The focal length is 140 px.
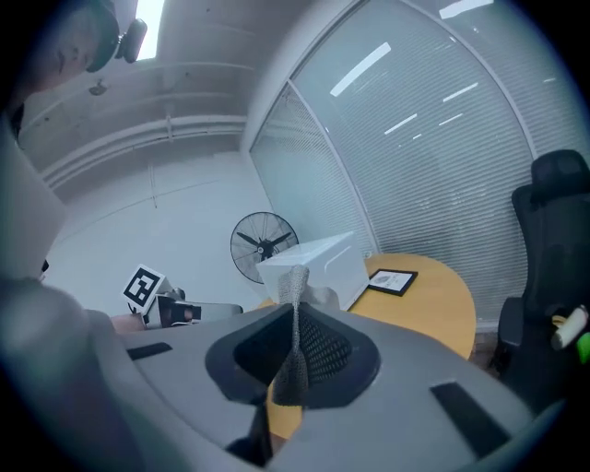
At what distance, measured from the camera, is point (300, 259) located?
44.0 centimetres

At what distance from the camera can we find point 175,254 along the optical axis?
124.9 centimetres

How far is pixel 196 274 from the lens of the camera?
4.348 ft

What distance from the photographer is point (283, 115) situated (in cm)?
109.6

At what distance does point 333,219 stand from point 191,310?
1118mm

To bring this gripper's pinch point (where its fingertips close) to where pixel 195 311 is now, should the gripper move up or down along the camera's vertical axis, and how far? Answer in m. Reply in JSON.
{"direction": "down", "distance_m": 0.056}

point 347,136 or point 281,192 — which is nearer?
point 347,136

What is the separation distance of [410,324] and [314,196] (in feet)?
3.637

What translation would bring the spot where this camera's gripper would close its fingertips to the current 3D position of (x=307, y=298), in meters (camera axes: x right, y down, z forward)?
(0.017, -0.001, 0.003)

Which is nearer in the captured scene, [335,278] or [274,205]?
[335,278]

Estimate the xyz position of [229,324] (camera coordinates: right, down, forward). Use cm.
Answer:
(-3.8, 5.2, 6.7)

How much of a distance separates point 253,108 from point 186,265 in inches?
79.68

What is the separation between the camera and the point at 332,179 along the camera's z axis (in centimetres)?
100.9

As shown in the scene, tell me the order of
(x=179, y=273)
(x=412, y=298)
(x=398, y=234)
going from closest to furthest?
1. (x=412, y=298)
2. (x=398, y=234)
3. (x=179, y=273)

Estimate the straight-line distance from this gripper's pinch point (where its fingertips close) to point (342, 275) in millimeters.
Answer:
407

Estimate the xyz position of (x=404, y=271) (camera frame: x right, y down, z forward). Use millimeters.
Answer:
(472, 159, 508)

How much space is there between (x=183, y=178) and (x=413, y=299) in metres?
2.297

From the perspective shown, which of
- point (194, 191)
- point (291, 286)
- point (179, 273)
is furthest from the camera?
point (194, 191)

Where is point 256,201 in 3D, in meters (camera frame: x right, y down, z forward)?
(-0.540, -0.465, 1.859)

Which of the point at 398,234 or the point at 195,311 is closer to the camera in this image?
the point at 195,311

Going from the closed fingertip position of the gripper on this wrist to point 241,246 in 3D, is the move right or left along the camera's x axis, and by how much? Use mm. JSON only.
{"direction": "left", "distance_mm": 593}

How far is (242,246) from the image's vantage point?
146.6 centimetres

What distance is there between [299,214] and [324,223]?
32.4 cm

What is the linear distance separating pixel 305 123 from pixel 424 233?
1185mm

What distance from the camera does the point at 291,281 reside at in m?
0.115

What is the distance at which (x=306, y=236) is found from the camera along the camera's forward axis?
1485 millimetres

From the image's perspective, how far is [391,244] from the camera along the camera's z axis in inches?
32.99
